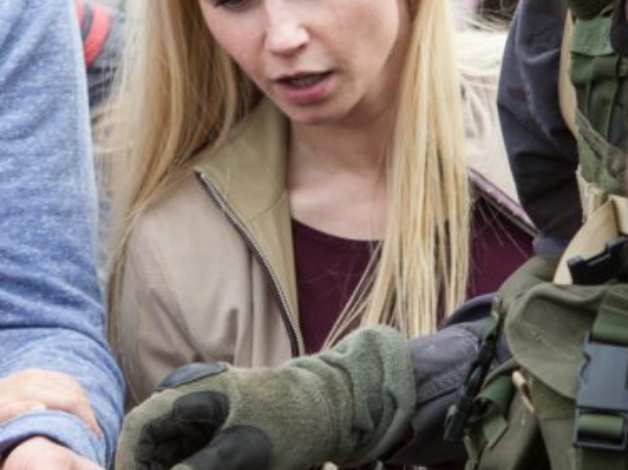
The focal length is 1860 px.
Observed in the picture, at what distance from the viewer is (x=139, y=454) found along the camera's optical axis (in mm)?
2360

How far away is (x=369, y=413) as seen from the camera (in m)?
2.45

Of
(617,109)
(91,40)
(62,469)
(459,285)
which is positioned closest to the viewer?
(617,109)

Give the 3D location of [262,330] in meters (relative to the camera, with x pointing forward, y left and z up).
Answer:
(3.38, 0.09, -0.17)

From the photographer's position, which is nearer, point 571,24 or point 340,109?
point 571,24

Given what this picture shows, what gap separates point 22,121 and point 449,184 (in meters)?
0.80

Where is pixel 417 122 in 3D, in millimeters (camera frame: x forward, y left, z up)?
(3431, -191, 206)

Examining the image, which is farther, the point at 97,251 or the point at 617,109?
the point at 97,251

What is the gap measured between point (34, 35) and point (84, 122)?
0.60ft

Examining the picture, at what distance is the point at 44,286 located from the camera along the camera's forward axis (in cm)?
307

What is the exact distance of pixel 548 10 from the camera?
2497mm

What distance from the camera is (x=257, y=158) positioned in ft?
11.7

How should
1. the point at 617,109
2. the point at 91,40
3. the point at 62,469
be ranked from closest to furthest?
the point at 617,109
the point at 62,469
the point at 91,40

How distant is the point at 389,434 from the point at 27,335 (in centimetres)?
80

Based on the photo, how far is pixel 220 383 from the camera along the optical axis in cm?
238

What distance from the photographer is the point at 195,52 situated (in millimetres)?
3597

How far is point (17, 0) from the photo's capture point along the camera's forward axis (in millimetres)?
3179

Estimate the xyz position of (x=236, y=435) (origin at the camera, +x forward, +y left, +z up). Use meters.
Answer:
(2.34, 0.10, -0.25)

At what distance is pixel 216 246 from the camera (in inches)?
136

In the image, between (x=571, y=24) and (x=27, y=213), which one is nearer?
(x=571, y=24)

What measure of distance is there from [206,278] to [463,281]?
0.47m

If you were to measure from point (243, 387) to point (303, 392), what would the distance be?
3.1 inches

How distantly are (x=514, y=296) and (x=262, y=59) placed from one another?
48.2 inches
